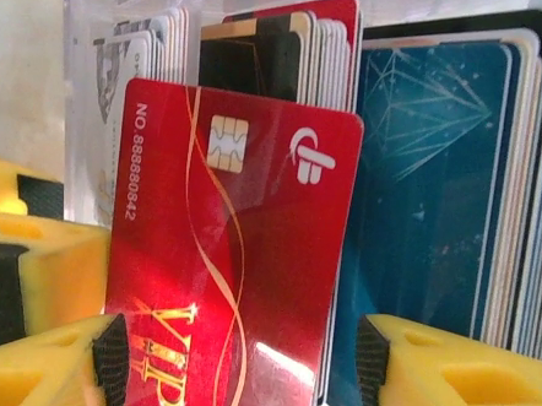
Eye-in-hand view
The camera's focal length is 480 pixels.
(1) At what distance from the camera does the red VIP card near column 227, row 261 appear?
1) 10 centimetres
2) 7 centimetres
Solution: 1
